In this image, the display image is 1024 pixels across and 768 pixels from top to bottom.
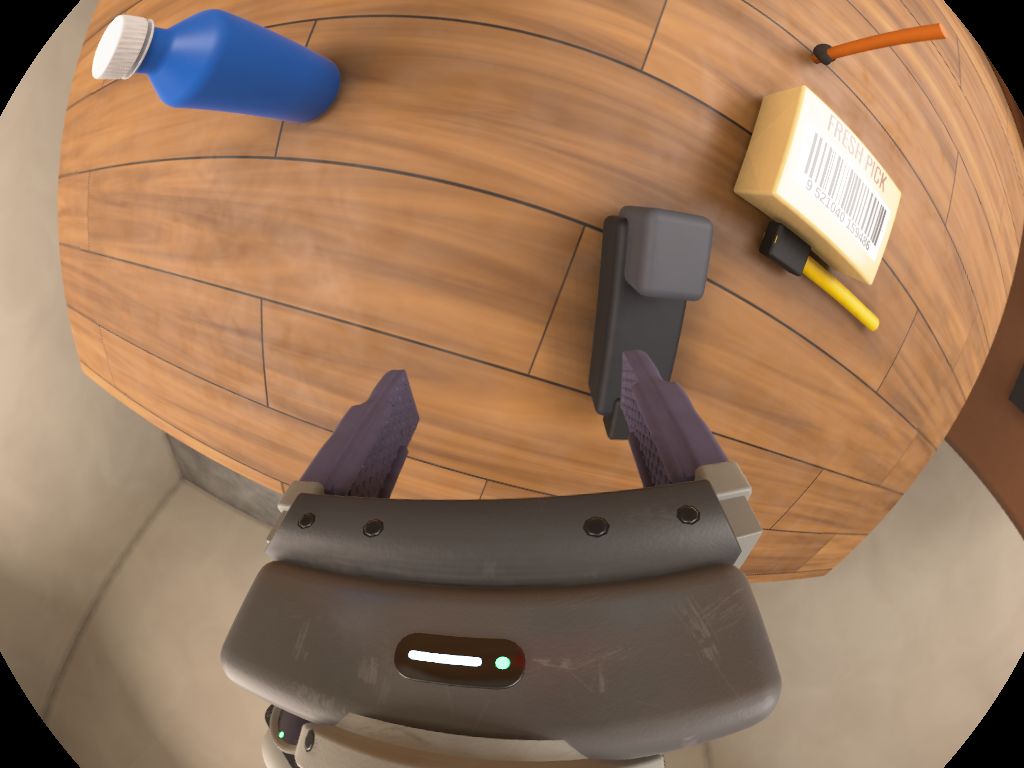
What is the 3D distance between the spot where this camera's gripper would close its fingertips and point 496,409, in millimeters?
133

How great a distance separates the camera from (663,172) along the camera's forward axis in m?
0.186

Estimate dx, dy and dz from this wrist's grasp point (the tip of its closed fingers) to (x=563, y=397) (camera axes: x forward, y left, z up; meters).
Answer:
(0.122, -0.040, -0.009)

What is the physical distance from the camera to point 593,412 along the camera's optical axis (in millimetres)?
282

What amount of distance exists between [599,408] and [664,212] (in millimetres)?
132

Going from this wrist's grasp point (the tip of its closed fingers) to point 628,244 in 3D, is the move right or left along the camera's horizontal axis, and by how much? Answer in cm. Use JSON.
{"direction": "right", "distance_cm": 6.2}

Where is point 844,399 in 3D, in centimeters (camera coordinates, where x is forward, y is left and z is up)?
(26.1, -37.0, -1.7)

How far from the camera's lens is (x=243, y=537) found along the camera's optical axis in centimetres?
164.2

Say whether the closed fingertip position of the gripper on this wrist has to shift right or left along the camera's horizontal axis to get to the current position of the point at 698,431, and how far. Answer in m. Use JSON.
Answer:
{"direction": "right", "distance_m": 0.052}

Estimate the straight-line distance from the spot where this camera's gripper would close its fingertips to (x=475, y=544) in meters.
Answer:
0.100

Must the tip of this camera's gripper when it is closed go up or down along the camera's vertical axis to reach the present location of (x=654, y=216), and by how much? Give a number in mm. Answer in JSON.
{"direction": "up", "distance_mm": 78}

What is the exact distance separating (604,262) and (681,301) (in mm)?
54

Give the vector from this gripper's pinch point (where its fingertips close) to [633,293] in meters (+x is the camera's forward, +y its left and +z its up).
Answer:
(0.033, -0.068, 0.053)

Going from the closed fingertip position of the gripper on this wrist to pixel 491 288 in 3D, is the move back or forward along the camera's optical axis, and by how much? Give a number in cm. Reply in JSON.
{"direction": "forward", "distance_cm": 8.1}

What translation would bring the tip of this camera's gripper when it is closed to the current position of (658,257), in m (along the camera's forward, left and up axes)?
(-0.007, -0.068, 0.061)

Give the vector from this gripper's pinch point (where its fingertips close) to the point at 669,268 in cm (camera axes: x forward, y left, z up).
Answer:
(-0.5, -7.4, 5.7)

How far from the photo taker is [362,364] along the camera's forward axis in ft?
0.884

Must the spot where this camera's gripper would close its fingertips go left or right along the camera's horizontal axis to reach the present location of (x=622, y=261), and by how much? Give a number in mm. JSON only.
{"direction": "right", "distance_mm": 60}

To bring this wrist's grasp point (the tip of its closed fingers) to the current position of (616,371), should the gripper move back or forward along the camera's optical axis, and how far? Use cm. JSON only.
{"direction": "forward", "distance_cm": 5.8}

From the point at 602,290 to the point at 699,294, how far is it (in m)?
0.070
